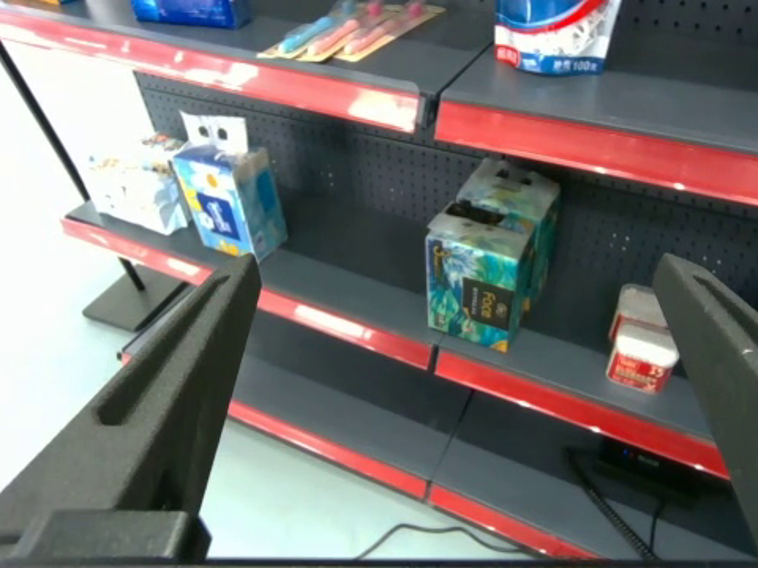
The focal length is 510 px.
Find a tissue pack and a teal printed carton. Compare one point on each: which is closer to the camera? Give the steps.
Tissue pack: at (507, 190), depth ≈ 76.2 cm
Teal printed carton: at (476, 251), depth ≈ 67.5 cm
Depths: 67.5 < 76.2
Closer to the camera: teal printed carton
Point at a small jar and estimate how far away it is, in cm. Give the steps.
Location: (645, 352)
Edges: (614, 348), (673, 366)
Apparent span = √((673 − 614)² + (366 − 348)²) = 62 px
True span ≈ 7.9 cm
Depth = focal length × true span ÷ apparent span = 510 × 7.9 ÷ 62 = 65.0 cm
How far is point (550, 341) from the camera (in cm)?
80.0
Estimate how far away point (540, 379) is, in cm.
74.8
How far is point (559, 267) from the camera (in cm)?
91.0
